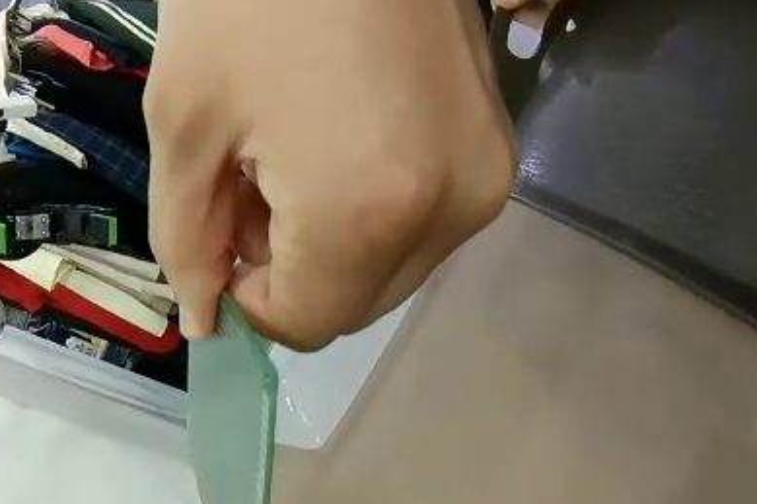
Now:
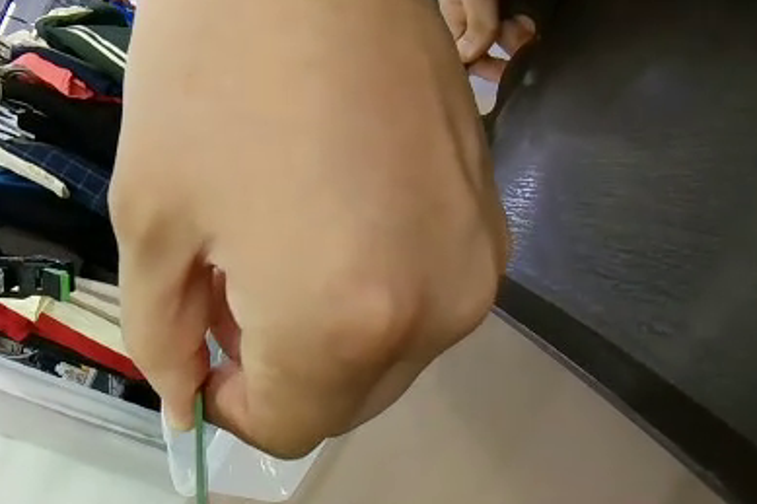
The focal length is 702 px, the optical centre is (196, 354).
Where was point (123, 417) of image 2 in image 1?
[133, 389]
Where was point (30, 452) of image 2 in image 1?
[43, 421]
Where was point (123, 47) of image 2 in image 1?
[144, 20]
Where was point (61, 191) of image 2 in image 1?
[80, 162]
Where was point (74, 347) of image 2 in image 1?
[88, 317]
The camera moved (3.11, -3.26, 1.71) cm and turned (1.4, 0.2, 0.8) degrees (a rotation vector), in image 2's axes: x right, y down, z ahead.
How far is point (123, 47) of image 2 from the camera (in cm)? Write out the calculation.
Match in image 1: (144, 20)
Lens distortion: too large to triangulate
Estimated depth ≈ 152.5 cm
